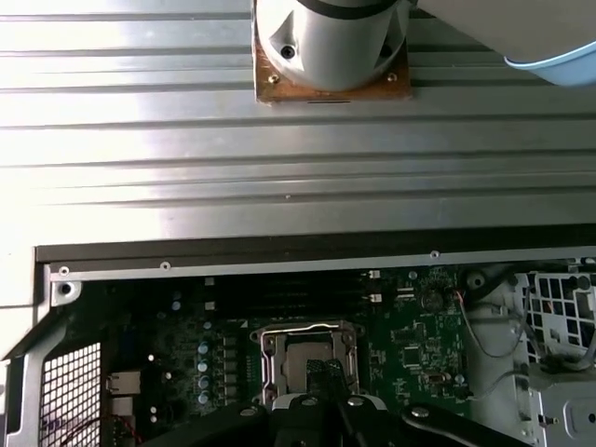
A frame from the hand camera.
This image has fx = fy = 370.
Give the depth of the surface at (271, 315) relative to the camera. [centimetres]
33cm
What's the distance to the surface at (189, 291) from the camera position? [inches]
13in
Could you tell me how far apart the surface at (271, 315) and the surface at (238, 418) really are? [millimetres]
233mm
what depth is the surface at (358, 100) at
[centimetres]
38cm
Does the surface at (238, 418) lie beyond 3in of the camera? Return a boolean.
true
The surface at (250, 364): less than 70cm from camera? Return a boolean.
true
